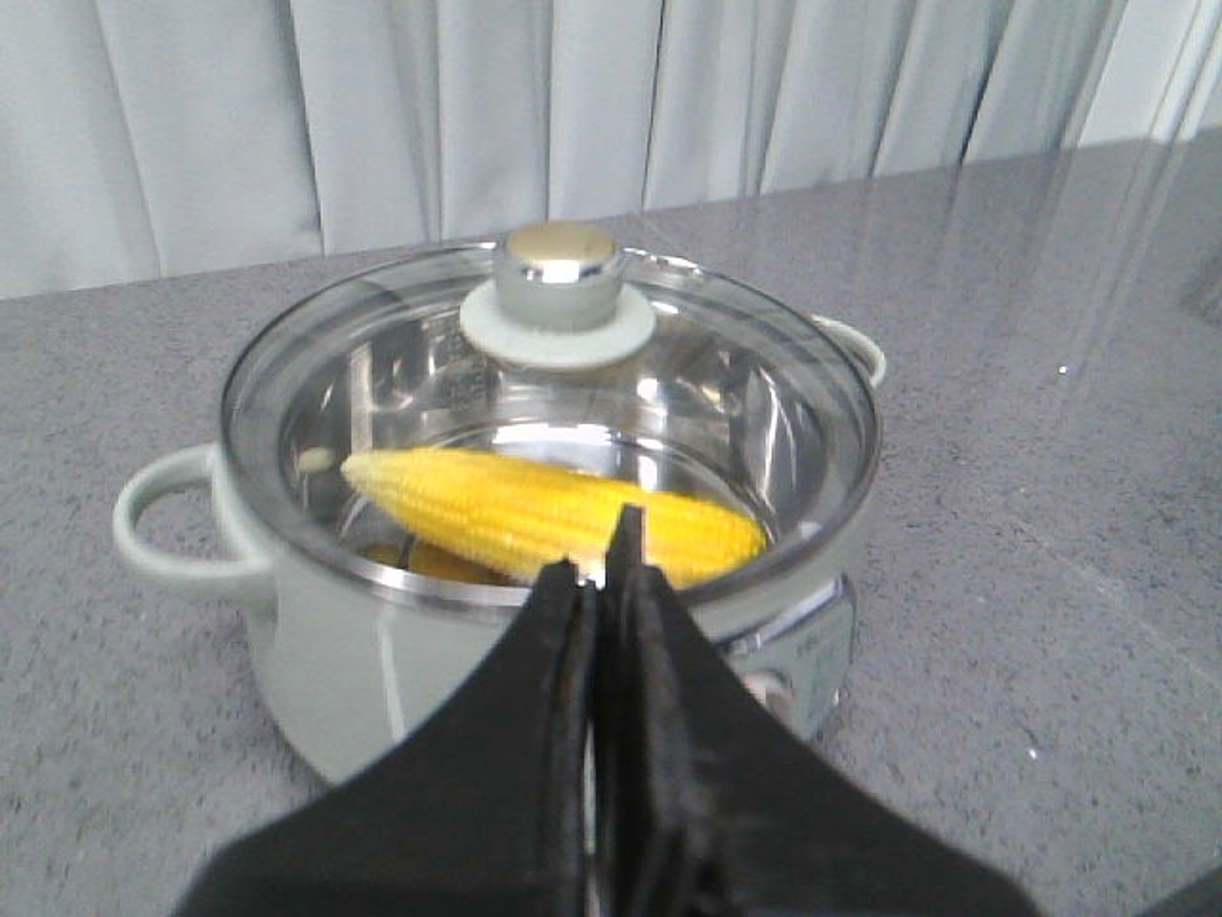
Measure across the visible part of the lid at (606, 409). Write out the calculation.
Actual size ~ 23.6 cm
Edge pixels: (221, 422), (870, 401)
Size in the image = sqrt((870 - 221)**2 + (422 - 401)**2) = 649 px
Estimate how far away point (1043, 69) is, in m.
0.997
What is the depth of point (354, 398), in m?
0.401
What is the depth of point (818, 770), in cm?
7.2
